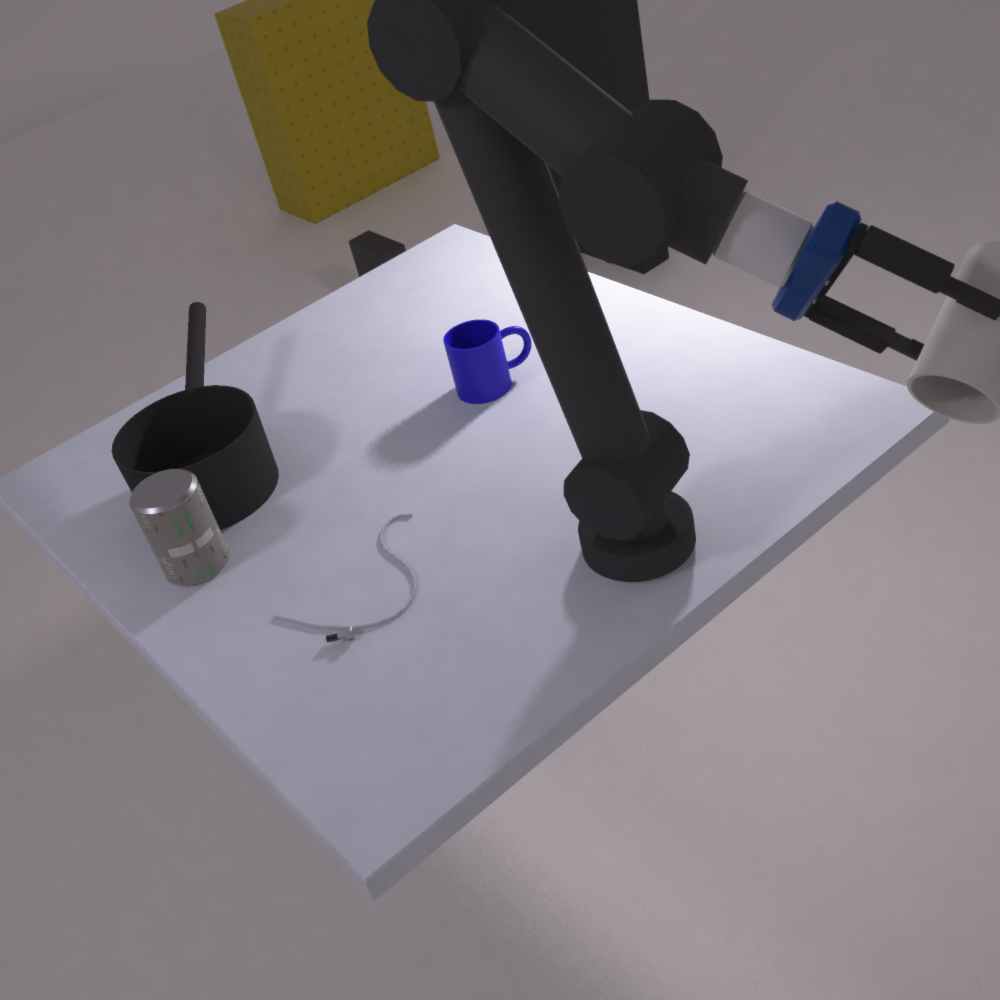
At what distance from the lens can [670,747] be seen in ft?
6.784

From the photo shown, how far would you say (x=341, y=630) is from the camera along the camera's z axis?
1.203 meters

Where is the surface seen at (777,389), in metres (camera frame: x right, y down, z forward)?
(0.316, -0.126, 1.373)

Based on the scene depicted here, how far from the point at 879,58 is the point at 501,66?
12.361ft

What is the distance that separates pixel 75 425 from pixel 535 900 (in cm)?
207.1

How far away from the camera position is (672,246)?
0.888 m

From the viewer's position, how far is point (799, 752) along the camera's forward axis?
200.7cm

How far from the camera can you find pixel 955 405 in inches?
34.24

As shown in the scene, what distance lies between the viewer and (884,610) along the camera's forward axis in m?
2.213

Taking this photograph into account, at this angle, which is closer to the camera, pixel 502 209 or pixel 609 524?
pixel 502 209

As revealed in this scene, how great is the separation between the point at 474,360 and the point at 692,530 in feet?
1.275

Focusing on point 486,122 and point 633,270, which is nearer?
point 486,122

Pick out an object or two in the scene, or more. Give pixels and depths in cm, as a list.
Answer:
- pot (200,436): 148.4 cm
- can (179,527): 125.5 cm

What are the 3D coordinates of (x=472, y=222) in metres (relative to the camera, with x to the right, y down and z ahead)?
(-0.087, -0.882, 3.833)

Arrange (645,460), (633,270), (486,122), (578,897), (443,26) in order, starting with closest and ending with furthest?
(443,26) < (486,122) < (645,460) < (578,897) < (633,270)

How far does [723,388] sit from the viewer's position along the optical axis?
4.577 ft

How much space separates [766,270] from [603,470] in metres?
0.286

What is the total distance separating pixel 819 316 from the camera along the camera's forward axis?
0.929 meters
